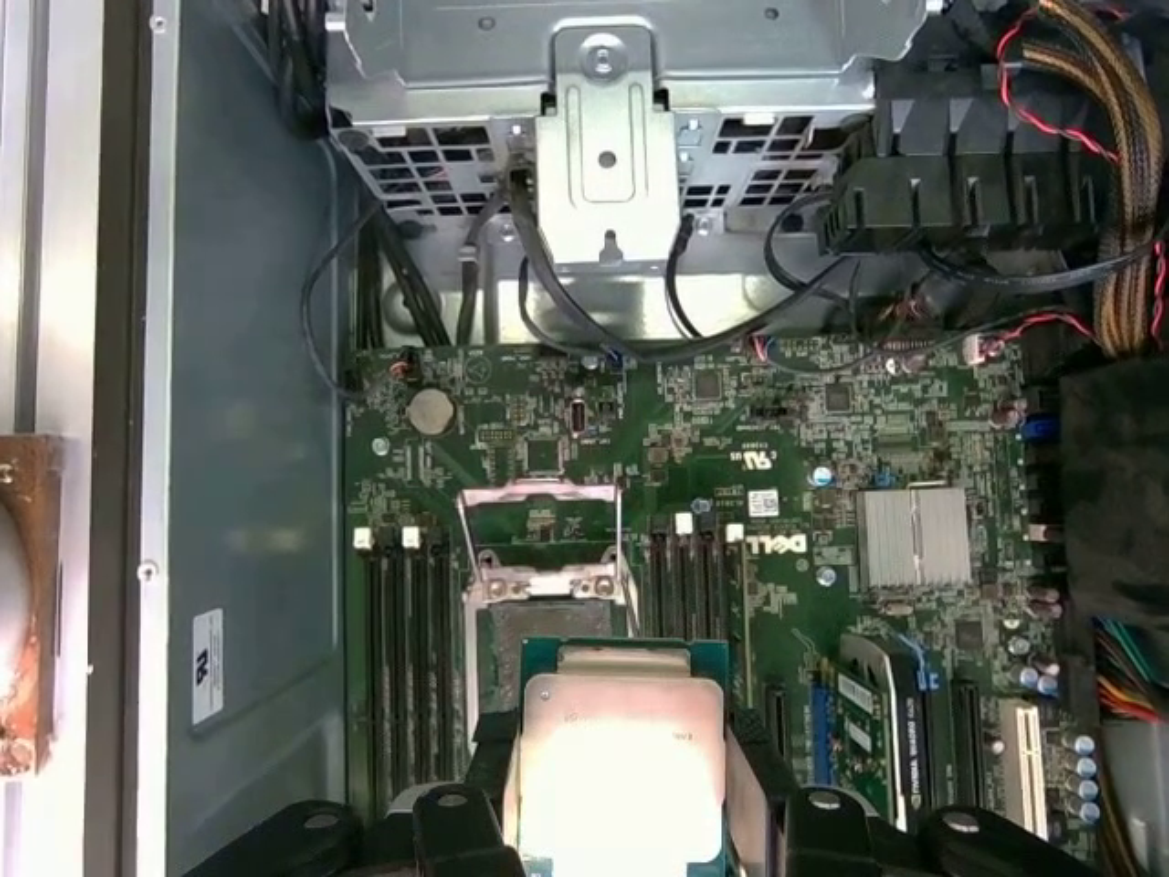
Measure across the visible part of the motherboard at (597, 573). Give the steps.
Actual size ~ 30.4 cm
Edges: (350, 557), (1053, 604)
Apparent size = sqrt((1053 - 350)**2 + (604 - 557)**2) = 705 px
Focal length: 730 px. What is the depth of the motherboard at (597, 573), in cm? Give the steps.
Depth = focal length * actual size / apparent size = 730 * 30.4 / 705 = 31.5 cm
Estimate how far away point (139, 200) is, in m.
0.177
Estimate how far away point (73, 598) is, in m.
0.341
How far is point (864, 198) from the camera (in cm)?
25.3
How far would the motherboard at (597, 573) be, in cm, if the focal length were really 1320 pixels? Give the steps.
Depth = focal length * actual size / apparent size = 1320 * 30.4 / 705 = 56.9 cm
